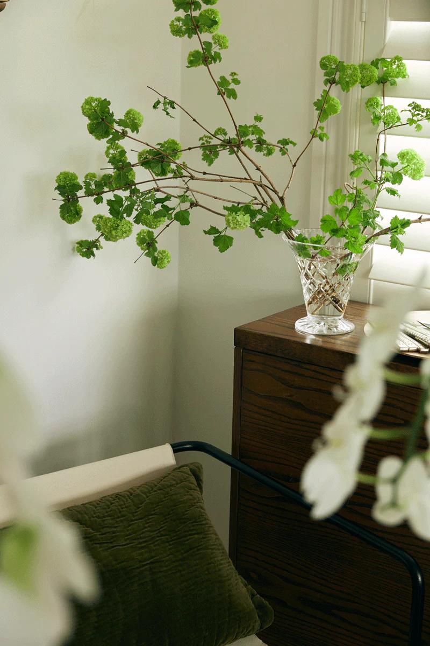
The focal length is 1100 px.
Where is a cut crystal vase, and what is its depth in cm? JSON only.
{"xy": [325, 281], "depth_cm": 246.1}
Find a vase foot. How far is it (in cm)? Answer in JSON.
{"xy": [323, 325], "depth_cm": 249.3}
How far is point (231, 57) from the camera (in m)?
2.883
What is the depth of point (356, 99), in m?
2.645
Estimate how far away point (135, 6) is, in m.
2.794
